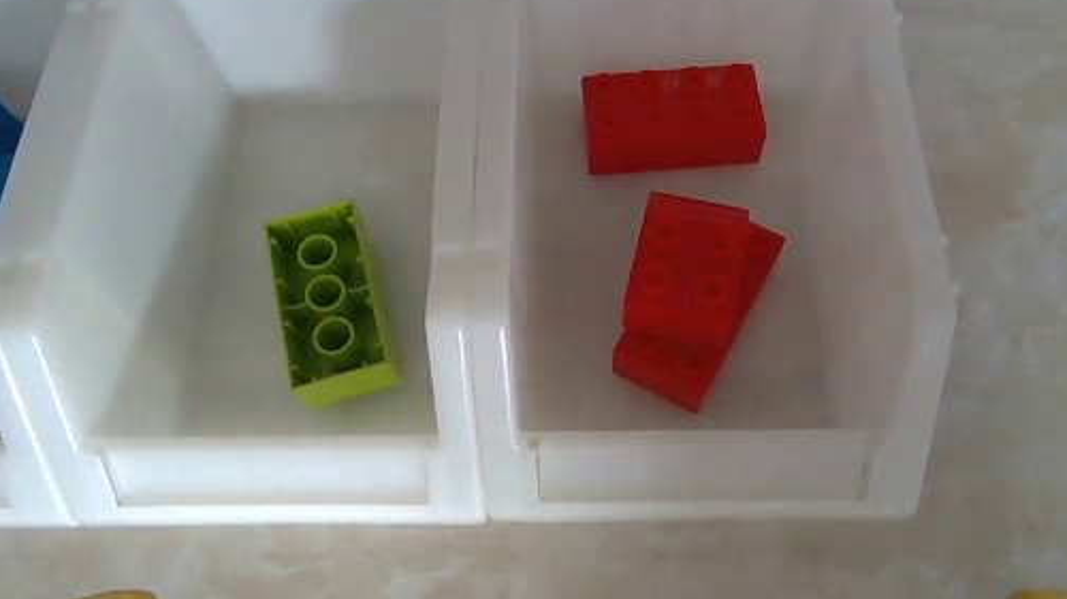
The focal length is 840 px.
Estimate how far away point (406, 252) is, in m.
0.303
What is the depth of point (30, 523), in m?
0.244
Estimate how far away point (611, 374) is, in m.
0.282
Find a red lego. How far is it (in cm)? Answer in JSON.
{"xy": [675, 118], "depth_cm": 29.8}
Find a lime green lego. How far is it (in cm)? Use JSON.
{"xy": [329, 293], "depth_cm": 28.1}
